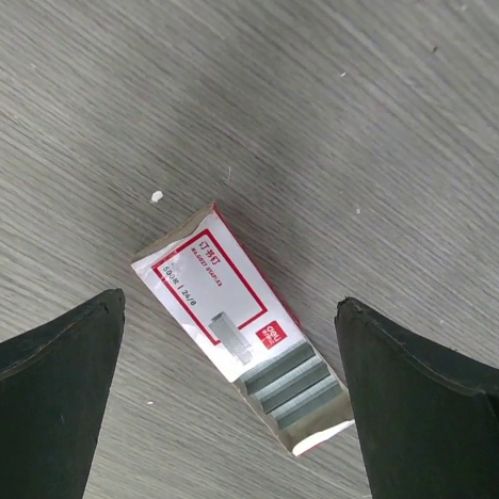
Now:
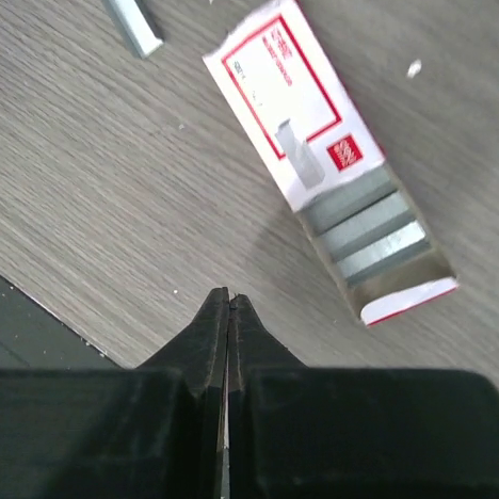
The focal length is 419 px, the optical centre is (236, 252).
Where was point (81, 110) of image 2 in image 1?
out of view
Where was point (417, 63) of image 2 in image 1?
[159, 191]
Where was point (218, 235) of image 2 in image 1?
out of view
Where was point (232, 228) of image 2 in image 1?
out of view
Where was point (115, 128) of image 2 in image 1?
out of view
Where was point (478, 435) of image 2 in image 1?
on the gripper
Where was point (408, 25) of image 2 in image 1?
[148, 158]
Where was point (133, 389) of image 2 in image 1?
on the gripper
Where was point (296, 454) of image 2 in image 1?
on the gripper
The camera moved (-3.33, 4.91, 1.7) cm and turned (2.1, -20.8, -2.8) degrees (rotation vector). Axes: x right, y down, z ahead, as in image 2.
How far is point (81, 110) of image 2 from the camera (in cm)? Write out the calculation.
Match in image 1: out of view, so can't triangulate
Estimated depth ≈ 18.6 cm
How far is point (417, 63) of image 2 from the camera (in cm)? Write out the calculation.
Match in image 1: (159, 191)
Lens distortion: small
With the camera's turn undone = (159, 191) rotated by (-2.1, 20.8, 2.8) degrees = (315, 207)
Parallax in y = 207 − 63 = 144 px
Pixels from centre = 207 − 252 = -45 px
Depth = (focal length × move down − pixels from centre × move ahead) / parallax = (419 × 4.91 − (-45) × 1.7) / 144 = (2057.29 − (-76.5)) / 144 = 2133.79 / 144 = 14.8 cm
